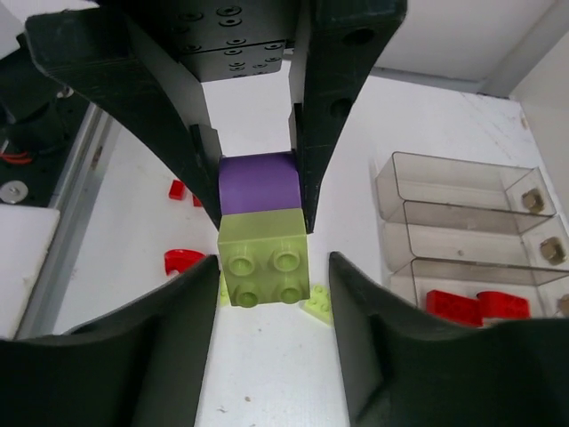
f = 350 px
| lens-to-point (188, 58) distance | 12.6 centimetres |
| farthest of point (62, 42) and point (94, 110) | point (94, 110) |
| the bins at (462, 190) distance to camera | 54.8 centimetres |
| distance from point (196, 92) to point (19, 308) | 36.1 centimetres |
